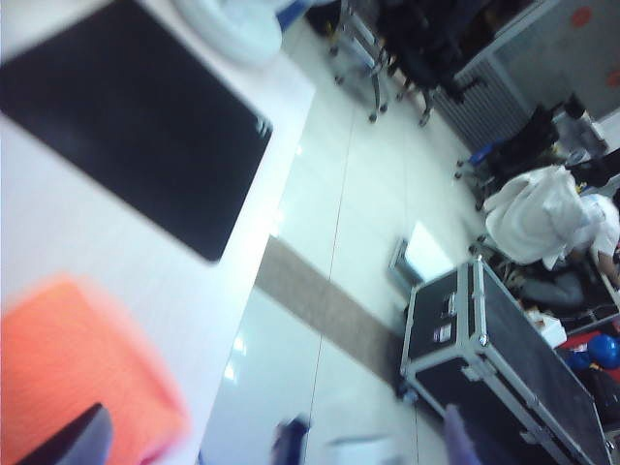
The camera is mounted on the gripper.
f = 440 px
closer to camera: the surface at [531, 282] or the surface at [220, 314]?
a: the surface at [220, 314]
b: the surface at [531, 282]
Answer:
a
